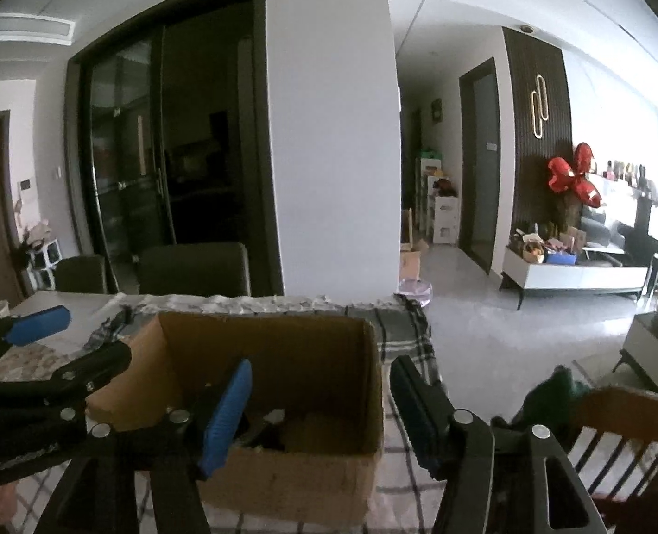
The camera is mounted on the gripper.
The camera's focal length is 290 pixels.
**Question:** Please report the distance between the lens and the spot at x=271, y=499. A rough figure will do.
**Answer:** around 16 cm

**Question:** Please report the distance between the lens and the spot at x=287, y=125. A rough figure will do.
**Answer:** around 119 cm

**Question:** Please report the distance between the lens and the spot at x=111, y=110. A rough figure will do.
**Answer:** around 125 cm

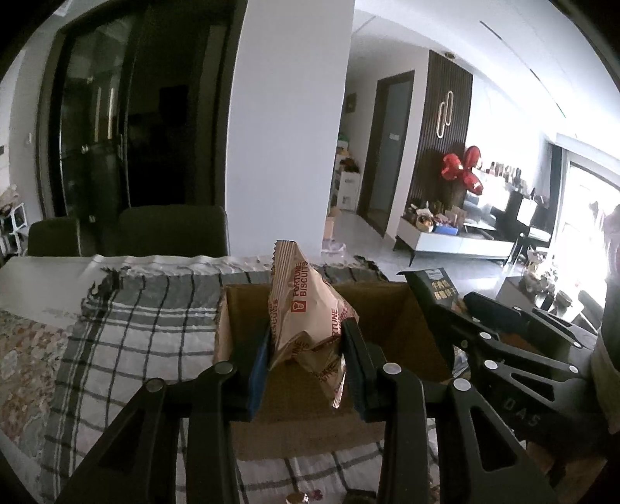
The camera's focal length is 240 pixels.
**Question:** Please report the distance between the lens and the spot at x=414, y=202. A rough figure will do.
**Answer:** around 231 cm

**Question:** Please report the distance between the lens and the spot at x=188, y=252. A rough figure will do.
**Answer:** around 60 cm

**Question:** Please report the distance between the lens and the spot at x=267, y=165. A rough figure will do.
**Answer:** around 119 cm

